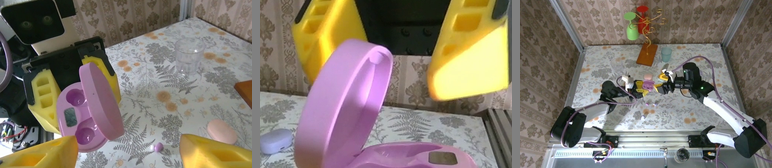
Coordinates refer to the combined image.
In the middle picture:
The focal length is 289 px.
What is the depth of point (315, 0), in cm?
16.5
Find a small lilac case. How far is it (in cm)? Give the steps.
Pixel: (276, 141)
Endpoints: (271, 131), (280, 150)
Apparent span = √((280 − 271)² + (150 − 131)²) = 21 px
Real span ≈ 3.9 cm
Distance = focal length × real span ÷ apparent span = 289 × 3.9 ÷ 21 = 53.7 cm
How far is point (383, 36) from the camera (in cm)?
20.3
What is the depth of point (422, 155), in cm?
8.7
